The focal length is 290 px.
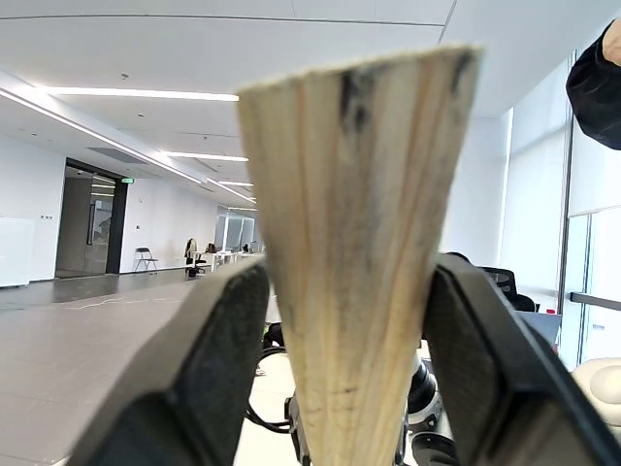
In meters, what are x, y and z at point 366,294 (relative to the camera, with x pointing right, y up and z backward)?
(0.010, -0.011, -0.072)

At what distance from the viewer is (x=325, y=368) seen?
0.08 meters

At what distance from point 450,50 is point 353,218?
0.03 m

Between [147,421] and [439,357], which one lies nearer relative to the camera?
[147,421]

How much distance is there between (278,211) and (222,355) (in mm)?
33

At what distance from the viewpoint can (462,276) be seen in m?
0.07

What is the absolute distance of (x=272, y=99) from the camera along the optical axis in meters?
0.06

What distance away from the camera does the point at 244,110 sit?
0.06 meters

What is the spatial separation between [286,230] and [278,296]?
2.2 centimetres

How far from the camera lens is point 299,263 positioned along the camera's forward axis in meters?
0.07

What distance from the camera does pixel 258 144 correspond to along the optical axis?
0.200 ft

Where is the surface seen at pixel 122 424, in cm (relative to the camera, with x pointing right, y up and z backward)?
(-3.1, -2.7, -4.4)

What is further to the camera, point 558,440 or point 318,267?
point 318,267

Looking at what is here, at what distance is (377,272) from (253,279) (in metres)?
0.03

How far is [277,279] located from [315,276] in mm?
13

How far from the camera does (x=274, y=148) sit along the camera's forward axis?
0.06m

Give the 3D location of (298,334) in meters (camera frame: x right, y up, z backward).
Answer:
(-0.008, -0.024, -0.082)

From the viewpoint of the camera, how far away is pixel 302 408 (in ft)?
0.32

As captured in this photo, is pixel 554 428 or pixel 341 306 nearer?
pixel 554 428

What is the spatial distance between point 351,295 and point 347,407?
0.136 feet

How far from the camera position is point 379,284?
0.07 metres
